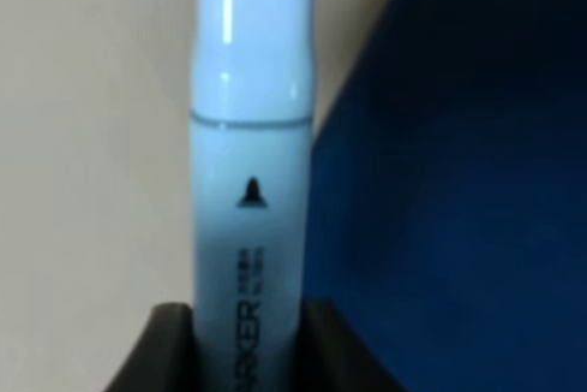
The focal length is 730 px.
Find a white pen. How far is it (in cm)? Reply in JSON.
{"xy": [252, 53], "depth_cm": 8.6}
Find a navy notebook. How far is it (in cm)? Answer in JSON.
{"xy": [450, 227], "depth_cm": 23.4}
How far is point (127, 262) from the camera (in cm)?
24.9
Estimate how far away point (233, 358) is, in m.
0.100
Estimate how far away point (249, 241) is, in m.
0.093
